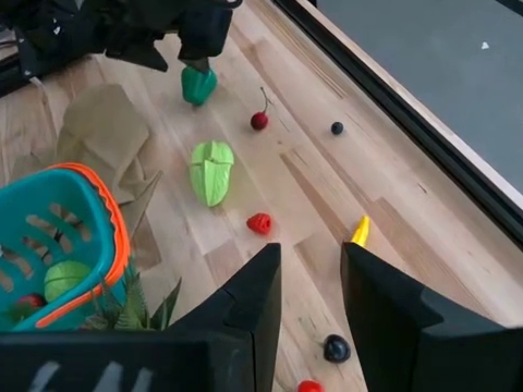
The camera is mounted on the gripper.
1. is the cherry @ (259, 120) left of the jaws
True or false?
true
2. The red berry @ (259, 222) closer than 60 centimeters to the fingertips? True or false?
true
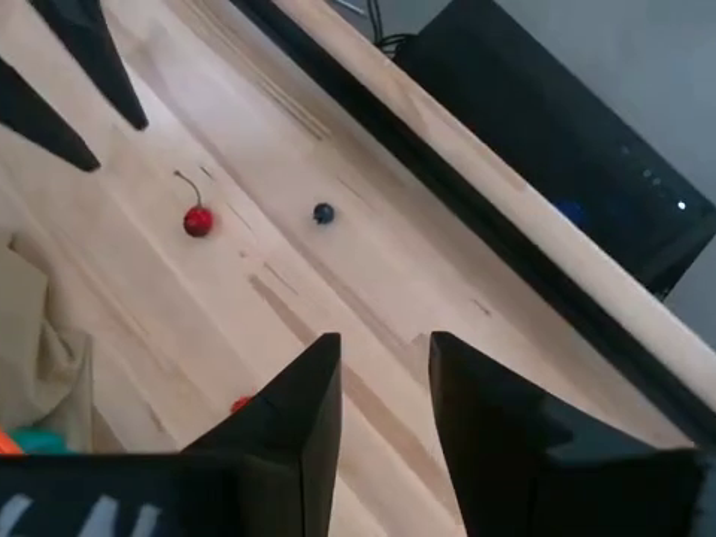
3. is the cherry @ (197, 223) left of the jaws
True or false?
true
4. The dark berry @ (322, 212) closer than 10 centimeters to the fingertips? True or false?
false
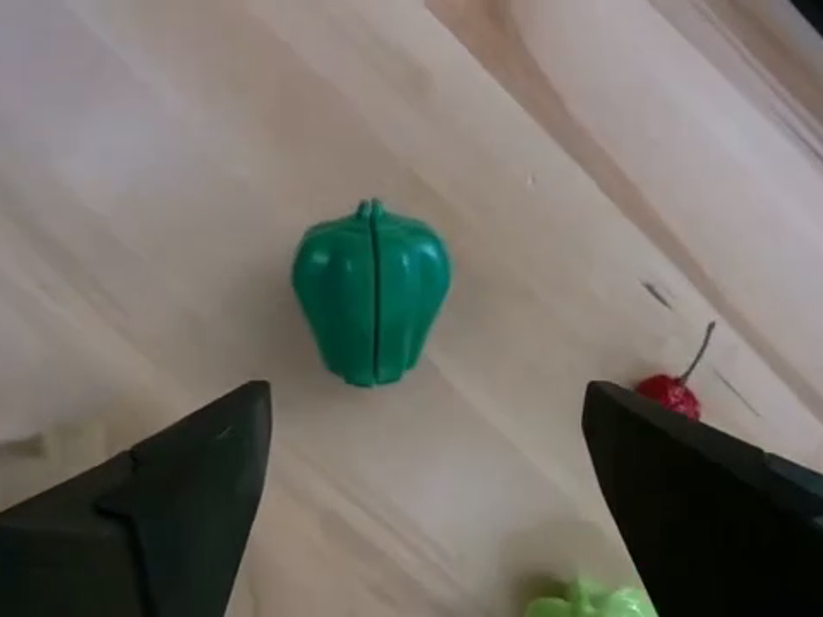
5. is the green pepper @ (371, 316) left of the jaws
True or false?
true
